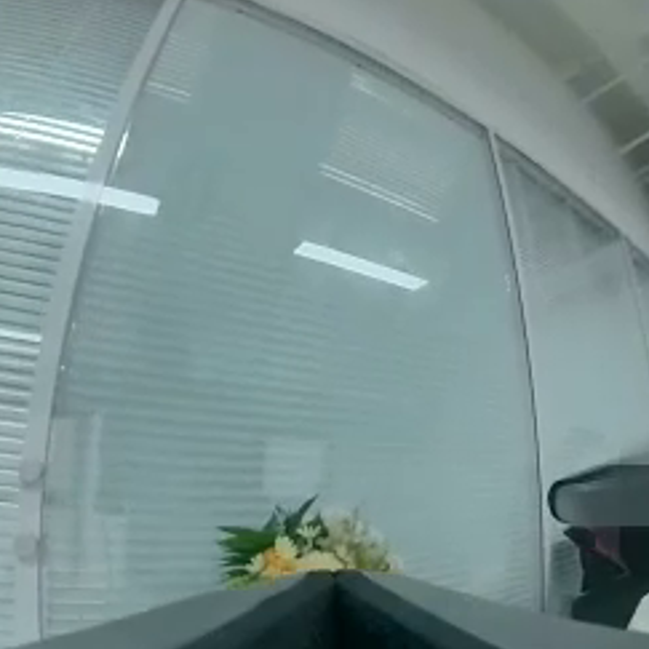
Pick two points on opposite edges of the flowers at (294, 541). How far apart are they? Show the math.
True size ≈ 18.9 cm
Edges: (223, 549), (369, 533)
Size in the image = √((369 - 223)² + (549 - 533)²) = 147 px
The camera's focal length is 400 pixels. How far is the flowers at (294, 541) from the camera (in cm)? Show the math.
Distance = focal length × true size / size in the image = 400 × 18.9 / 147 = 51.4 cm
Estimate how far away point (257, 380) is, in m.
0.650
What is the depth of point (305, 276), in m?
0.741
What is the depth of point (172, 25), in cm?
70.9
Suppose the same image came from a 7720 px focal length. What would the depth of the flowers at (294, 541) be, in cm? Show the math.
Distance = focal length × true size / size in the image = 7720 × 18.9 / 147 = 992.6 cm
